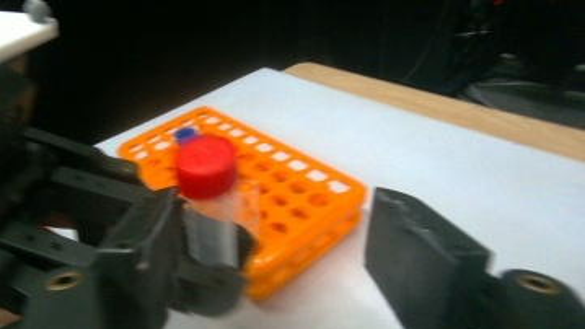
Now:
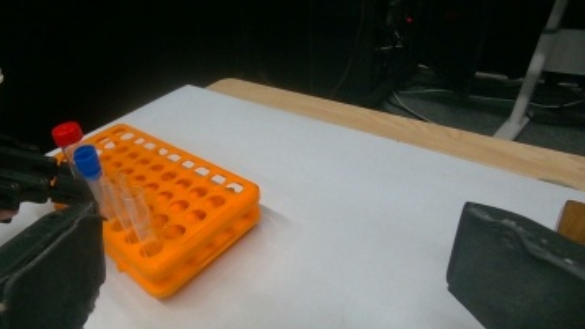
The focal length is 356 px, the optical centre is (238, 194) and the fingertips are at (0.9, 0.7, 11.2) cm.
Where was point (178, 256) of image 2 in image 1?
[283, 257]
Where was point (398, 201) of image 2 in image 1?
[524, 214]
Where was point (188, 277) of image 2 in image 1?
[285, 280]
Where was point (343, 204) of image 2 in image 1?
[455, 212]
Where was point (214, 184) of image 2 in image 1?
[314, 181]
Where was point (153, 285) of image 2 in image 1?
[250, 286]
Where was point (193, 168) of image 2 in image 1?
[288, 161]
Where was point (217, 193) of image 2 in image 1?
[319, 190]
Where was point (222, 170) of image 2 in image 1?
[323, 166]
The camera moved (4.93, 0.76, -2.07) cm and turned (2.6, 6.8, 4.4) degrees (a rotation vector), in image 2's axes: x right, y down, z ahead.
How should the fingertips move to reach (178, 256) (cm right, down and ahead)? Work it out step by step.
In image 1: (283, 257)
Lens distortion: small
Without the rotation = (283, 257) rotated by (-2.6, -6.8, -4.4) degrees = (246, 271)
Parallax in x = 246 - 178 = 68 px
Pixels from centre = 246 - 238 = 8 px
Depth = (focal length × move right - pixels from centre × move ahead) / parallax = (356 × 4.93 - 8 × (-2.07)) / 68 = (1755.08 - (-16.56)) / 68 = 1771.64 / 68 = 26.1 cm
Right of the camera = (x - centre x) × depth / focal length = (178 - 238) × 26.1 / 356 = -4.4 cm
Down from the camera = (y - centre y) × depth / focal length = (256 - 194) × 26.1 / 356 = 4.5 cm
From the fingertips = (right, down, depth) - fingertips = (-4.4, 4.5, 26.1) - (0.9, 0.7, 11.2) = (-5.3, 3.8, 14.9) cm
Would the fingertips close on that exact spot? no
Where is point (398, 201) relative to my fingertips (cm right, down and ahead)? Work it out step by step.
In image 1: (524, 214)
Lens distortion: small
Without the rotation = (524, 214) rotated by (-2.6, -6.8, -4.4) degrees = (462, 209)
Parallax in x = 462 - 398 = 64 px
Pixels from centre = 462 - 238 = 224 px
Depth = (focal length × move right - pixels from centre × move ahead) / parallax = (356 × 4.93 - 224 × (-2.07)) / 64 = (1755.08 - (-463.68)) / 64 = 2218.76 / 64 = 34.7 cm
Right of the camera = (x - centre x) × depth / focal length = (398 - 238) × 34.7 / 356 = 15.6 cm
Down from the camera = (y - centre y) × depth / focal length = (201 - 194) × 34.7 / 356 = 0.7 cm
From the fingertips = (right, down, depth) - fingertips = (15.6, 0.7, 34.7) - (0.9, 0.7, 11.2) = (14.7, 0.0, 23.5) cm
Would the fingertips close on that exact spot? no
